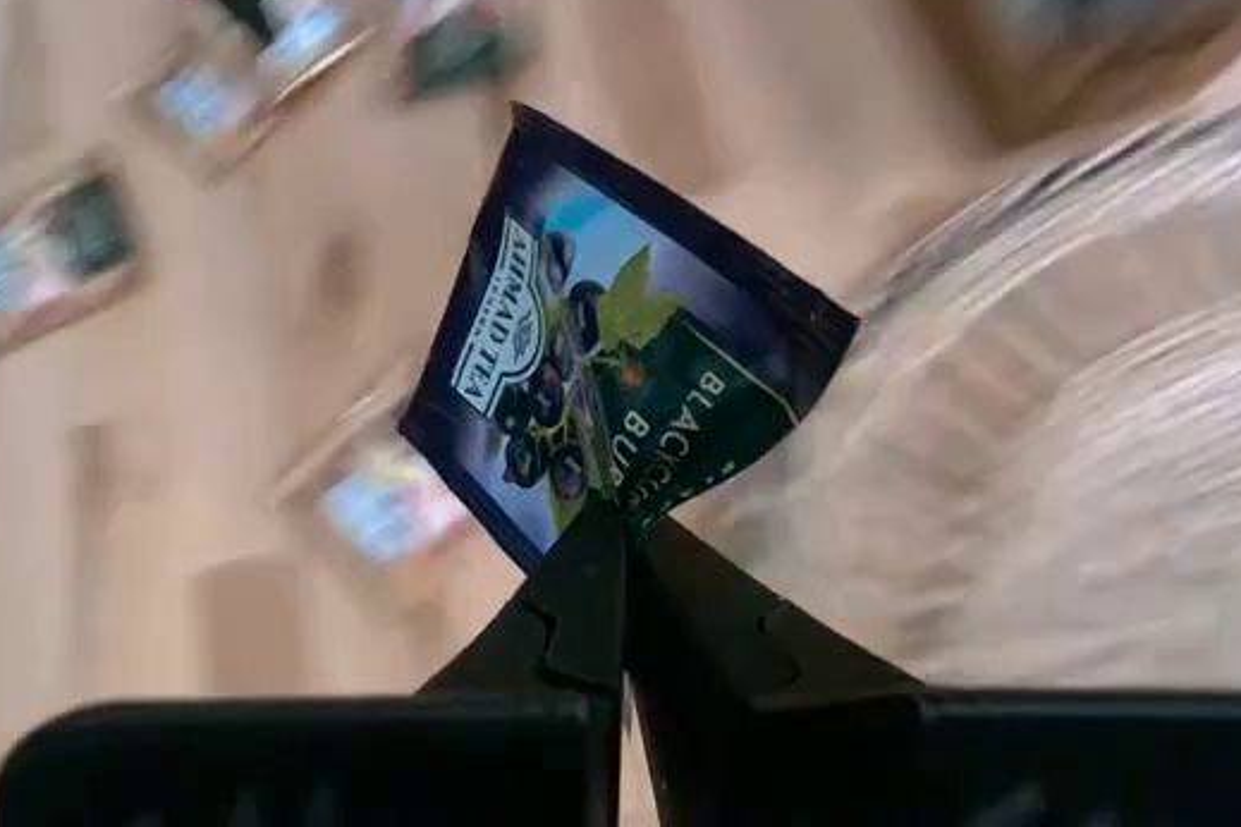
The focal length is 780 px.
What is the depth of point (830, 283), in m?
0.265
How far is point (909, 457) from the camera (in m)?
0.244
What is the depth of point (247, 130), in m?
0.311
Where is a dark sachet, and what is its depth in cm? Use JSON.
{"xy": [642, 350], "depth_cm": 10.7}
